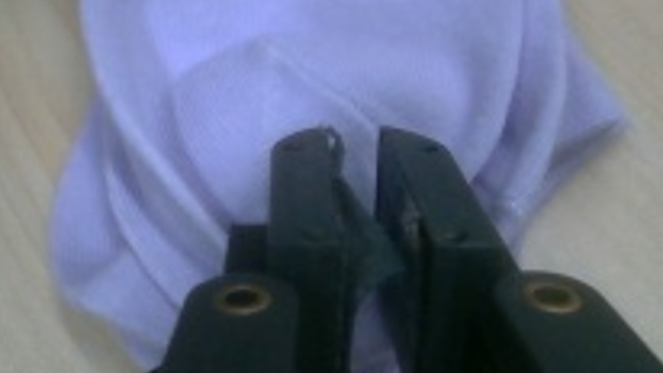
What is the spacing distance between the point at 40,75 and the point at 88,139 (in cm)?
1.9

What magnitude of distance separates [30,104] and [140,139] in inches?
1.74

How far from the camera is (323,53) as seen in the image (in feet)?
0.366

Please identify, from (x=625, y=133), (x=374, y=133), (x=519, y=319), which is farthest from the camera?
(x=625, y=133)

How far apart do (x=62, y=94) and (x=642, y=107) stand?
0.114 metres

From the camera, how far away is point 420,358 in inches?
2.92

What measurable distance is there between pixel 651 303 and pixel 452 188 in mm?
66

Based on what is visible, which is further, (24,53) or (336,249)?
(24,53)

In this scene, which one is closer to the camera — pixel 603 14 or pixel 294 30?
pixel 294 30

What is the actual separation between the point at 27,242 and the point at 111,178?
0.030 metres

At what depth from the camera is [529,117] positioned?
0.110 m

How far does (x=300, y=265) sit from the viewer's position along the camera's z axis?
2.79 inches

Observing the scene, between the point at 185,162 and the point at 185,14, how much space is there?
0.094 feet

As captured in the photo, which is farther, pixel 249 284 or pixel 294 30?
pixel 294 30

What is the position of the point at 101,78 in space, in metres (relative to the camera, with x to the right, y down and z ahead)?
(-0.037, -0.017, 0.110)

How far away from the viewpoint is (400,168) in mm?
85

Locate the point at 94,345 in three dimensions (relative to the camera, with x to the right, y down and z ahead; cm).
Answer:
(-3.9, 2.6, 11.3)

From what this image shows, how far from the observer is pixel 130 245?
10.3cm

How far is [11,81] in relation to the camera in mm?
136

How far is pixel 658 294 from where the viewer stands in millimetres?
128

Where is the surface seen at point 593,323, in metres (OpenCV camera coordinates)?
(0.023, 0.012, 0.064)

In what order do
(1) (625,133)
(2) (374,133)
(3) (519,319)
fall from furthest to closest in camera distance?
(1) (625,133) > (2) (374,133) > (3) (519,319)

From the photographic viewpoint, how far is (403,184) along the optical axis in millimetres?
82
